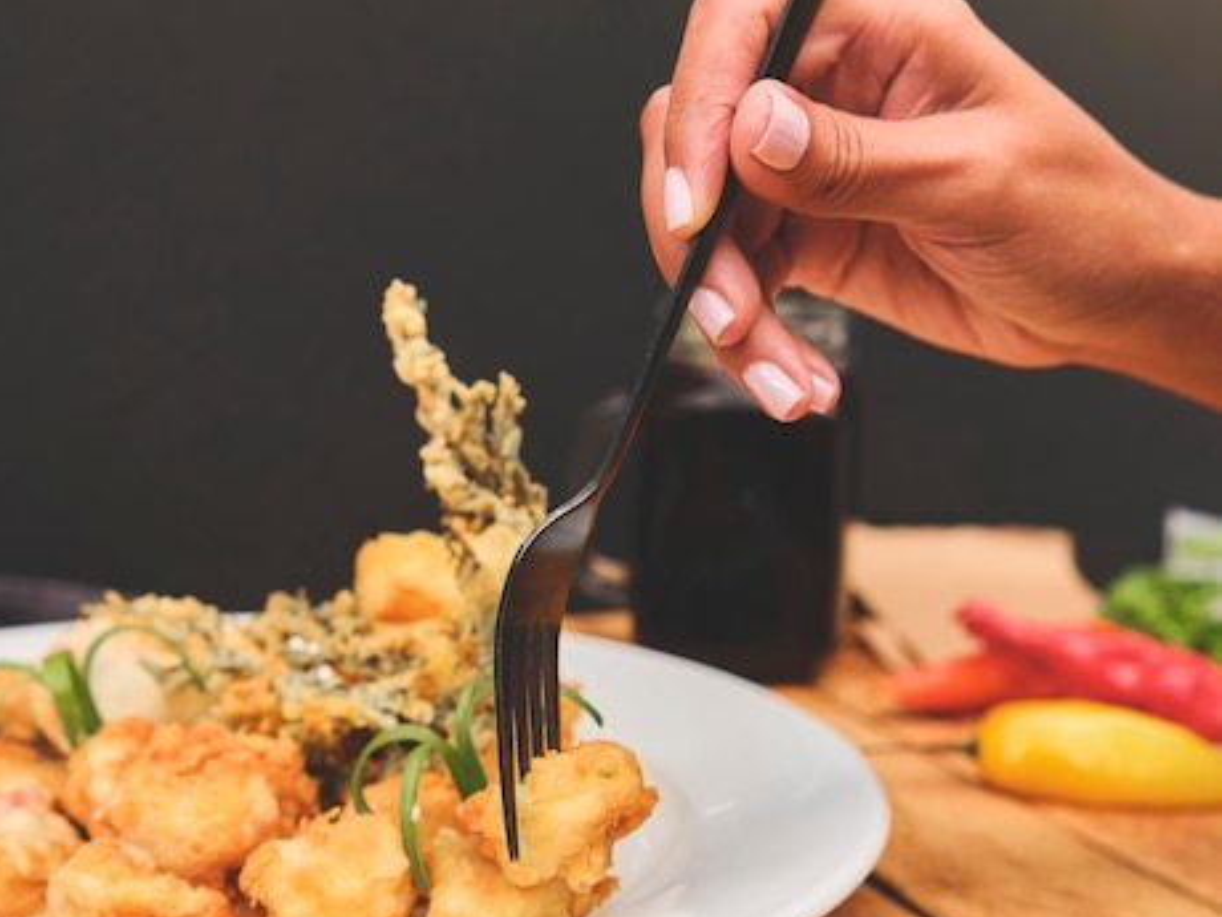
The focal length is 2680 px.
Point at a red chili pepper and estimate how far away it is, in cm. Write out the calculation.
Pixel: (968, 681)
Edges: (888, 689), (1063, 687)
Size in pixels = √((1063 − 888)² + (689 − 687)²) = 175 px
Physical size ≈ 4.7 cm
Distance = focal length × physical size / size in pixels = 2680 × 4.7 / 175 = 72.0 cm
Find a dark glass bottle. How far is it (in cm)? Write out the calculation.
Pixel: (745, 514)
Edges: (737, 673), (779, 301)
Size in pixels = √((779 − 737)² + (673 − 301)²) = 374 px
Physical size ≈ 10.2 cm
Distance = focal length × physical size / size in pixels = 2680 × 10.2 / 374 = 73.1 cm
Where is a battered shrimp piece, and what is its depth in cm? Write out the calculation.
Pixel: (189, 793)
Edges: (67, 788), (314, 801)
Size in pixels = √((314 − 67)² + (801 − 788)²) = 247 px
Physical size ≈ 4.9 cm
Distance = focal length × physical size / size in pixels = 2680 × 4.9 / 247 = 53.2 cm
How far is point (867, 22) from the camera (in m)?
0.577
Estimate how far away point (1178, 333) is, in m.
0.607
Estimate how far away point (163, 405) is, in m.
0.968
